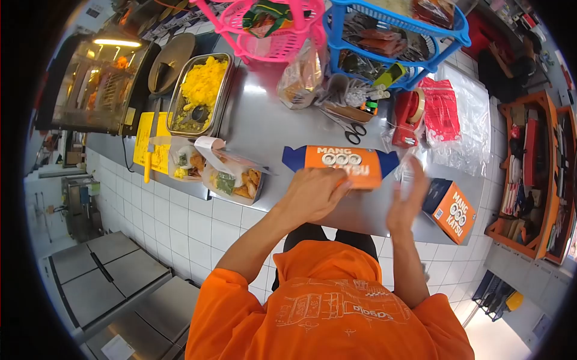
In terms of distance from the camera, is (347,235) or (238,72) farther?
(347,235)

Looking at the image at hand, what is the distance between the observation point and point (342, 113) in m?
0.483

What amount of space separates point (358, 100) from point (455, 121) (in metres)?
0.350

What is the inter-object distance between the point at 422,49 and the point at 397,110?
0.202 metres

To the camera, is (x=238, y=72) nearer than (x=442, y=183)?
No

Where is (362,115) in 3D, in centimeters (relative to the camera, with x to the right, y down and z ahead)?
(14.6, -17.2, 46.6)

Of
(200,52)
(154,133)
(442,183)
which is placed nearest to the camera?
(442,183)

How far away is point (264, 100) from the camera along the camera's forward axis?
0.563 m

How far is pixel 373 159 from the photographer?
0.405 m

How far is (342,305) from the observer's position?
0.832ft

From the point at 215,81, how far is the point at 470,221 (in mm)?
893

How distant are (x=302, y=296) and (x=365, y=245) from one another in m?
0.507

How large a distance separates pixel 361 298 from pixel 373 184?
246 mm

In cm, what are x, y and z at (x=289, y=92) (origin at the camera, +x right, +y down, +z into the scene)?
(-5.0, -22.3, 43.6)

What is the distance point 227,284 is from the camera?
0.886ft

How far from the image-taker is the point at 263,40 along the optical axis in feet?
1.443

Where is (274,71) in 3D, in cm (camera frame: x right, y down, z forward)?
(-12.2, -37.6, 56.3)

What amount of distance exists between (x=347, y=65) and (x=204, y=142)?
1.393 ft

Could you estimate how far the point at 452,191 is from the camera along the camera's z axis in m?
0.376

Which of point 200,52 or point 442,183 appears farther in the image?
point 200,52

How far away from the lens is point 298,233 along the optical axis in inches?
32.45

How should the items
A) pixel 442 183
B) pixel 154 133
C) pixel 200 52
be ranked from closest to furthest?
pixel 442 183 < pixel 200 52 < pixel 154 133

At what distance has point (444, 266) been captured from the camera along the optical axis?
133.4cm
